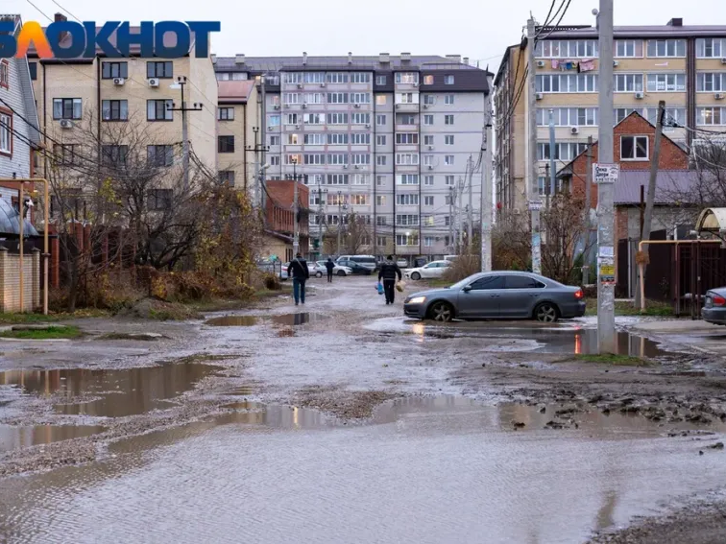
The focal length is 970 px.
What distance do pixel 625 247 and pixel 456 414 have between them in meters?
25.4

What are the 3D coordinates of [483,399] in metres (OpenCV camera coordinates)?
(1.49, 1.58, 12.02)

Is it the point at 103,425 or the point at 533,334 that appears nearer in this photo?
the point at 103,425

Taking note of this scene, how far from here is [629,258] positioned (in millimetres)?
33642

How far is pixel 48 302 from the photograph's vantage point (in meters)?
27.1

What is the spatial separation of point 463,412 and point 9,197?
90.0 ft

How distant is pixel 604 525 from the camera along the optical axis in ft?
21.1

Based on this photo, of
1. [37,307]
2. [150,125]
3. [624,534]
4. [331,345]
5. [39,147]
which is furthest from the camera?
[150,125]

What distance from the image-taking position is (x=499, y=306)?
25.2 meters

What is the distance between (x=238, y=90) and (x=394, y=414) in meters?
71.4

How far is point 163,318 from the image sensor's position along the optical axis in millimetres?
26433

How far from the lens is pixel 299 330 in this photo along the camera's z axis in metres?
22.9

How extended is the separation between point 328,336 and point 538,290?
22.1 feet

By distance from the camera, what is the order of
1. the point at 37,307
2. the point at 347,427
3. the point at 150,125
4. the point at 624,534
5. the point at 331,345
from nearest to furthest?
the point at 624,534 → the point at 347,427 → the point at 331,345 → the point at 37,307 → the point at 150,125

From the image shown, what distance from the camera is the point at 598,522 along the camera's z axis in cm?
651

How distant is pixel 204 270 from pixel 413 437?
26438 millimetres

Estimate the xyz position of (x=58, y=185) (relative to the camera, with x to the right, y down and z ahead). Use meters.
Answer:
(-9.53, -2.70, 30.41)

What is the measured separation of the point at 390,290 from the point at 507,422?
23.9m

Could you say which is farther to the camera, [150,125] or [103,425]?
[150,125]

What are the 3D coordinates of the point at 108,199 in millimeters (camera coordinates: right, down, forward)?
(-8183, -2342, 31228)

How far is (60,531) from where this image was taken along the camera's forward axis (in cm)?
633

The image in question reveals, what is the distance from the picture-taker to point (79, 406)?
11.5 m

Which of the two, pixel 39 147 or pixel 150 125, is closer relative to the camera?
pixel 39 147
